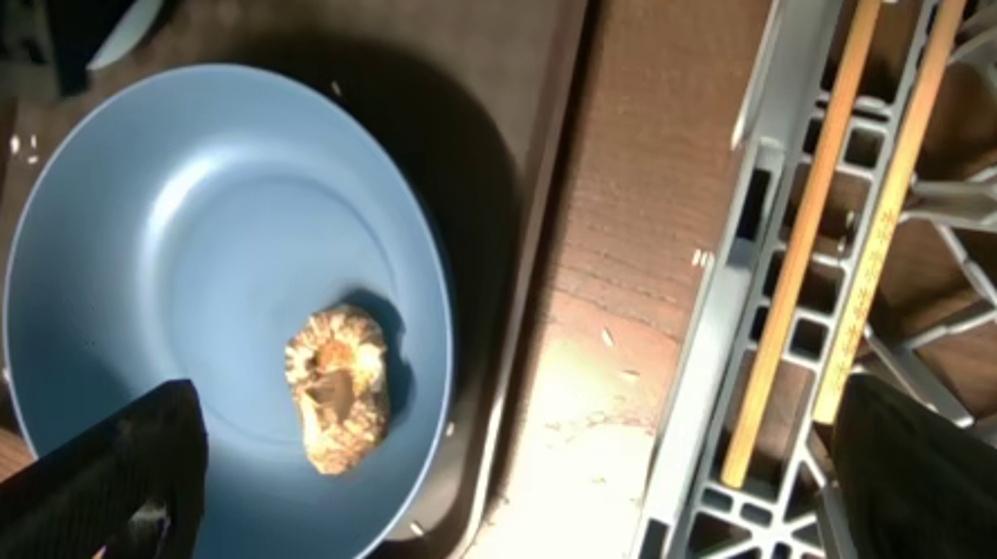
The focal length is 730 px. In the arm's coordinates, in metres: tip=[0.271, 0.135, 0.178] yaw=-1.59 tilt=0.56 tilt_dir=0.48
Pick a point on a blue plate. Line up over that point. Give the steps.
Blue plate: pixel (225, 212)
Where the gripper would land: (669, 293)
Gap right in the picture ≈ -0.193 m
Gap up in the picture ≈ 0.028 m
Picture right, in the arm's axes = (cos(yaw), sin(yaw)) = (cos(-1.59), sin(-1.59)) = (-0.019, -1.000)
Picture up, in the arm's axes = (-sin(yaw), cos(yaw)) = (1.000, -0.019)
Move = gap right × picture right + gap up × picture up = -0.193 × (-0.019, -1.000) + 0.028 × (1.000, -0.019) = (0.032, 0.192) m
Target = tip + move = (0.271, 0.135) + (0.032, 0.192) = (0.303, 0.327) m
Distance to move = √(0.032² + 0.192²) = 0.195 m
Lined up before the move (within 0.02 m)? 0.195 ≥ 0.02, so no
